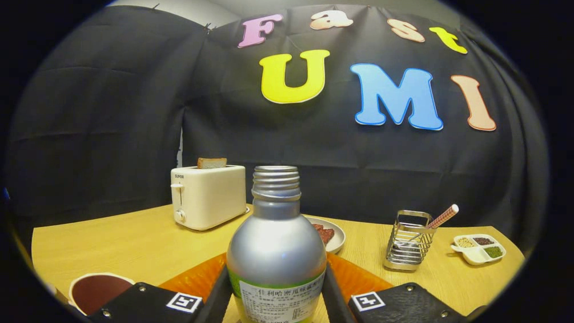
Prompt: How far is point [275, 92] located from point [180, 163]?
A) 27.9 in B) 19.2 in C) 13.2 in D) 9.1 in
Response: A) 27.9 in

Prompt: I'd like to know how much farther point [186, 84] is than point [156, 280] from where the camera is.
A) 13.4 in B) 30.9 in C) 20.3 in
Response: B) 30.9 in

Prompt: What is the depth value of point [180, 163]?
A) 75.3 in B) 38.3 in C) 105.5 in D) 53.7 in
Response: B) 38.3 in

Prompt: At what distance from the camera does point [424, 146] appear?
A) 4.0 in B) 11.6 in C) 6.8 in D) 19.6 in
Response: D) 19.6 in

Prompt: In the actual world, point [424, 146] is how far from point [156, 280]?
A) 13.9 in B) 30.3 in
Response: B) 30.3 in

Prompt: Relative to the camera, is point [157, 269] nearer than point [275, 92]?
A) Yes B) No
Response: A) Yes

